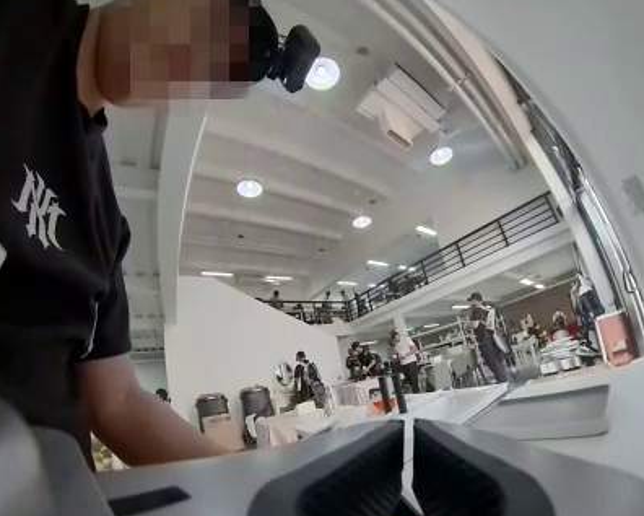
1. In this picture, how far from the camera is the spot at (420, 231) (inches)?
217.6
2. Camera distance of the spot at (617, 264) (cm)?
146.7
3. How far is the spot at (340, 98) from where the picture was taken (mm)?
3713
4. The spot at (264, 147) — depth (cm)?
438.3
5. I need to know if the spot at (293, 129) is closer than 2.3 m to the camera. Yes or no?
no
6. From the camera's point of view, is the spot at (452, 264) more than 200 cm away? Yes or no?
yes
